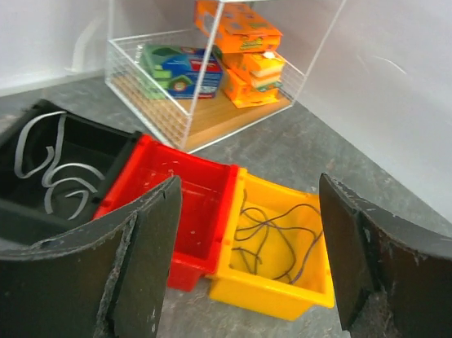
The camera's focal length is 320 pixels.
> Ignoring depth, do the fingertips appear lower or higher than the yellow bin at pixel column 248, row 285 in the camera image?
Higher.
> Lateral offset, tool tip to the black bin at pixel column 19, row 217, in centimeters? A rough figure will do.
Left: 20 centimeters.
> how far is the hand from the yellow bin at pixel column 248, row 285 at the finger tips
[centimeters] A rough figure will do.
19 centimeters.
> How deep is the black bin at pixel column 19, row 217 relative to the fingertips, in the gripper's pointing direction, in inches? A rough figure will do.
2 inches.
